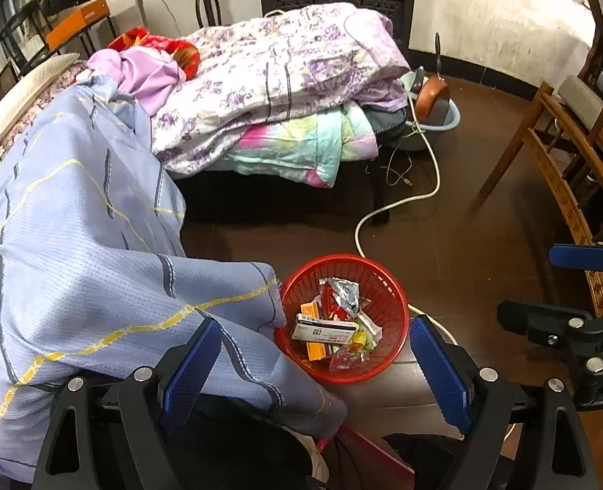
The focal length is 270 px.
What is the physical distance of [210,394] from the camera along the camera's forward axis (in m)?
0.14

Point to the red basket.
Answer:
(385, 274)

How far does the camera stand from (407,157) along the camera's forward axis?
30.52 inches

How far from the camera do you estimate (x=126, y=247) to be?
0.515ft

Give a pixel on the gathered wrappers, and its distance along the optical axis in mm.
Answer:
[346,295], 462 mm

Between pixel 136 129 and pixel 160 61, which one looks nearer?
pixel 136 129

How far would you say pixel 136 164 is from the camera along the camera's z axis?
14.61 inches

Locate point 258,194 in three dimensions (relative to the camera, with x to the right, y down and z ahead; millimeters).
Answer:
(-121, -144, 735)

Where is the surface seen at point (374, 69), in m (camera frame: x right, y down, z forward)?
(0.108, -0.270, 0.331)

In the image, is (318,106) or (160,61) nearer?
(318,106)

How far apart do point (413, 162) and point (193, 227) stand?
694mm

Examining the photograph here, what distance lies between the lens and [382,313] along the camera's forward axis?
458 mm

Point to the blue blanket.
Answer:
[78,231]

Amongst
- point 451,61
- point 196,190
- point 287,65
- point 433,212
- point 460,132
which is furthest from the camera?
point 451,61

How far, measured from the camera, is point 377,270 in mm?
424

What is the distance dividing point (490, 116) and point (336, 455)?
142.5 centimetres

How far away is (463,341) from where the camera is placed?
1.670ft

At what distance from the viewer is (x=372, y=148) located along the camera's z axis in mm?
413

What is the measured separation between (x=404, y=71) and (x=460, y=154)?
593mm

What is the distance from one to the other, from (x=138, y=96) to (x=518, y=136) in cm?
88.3
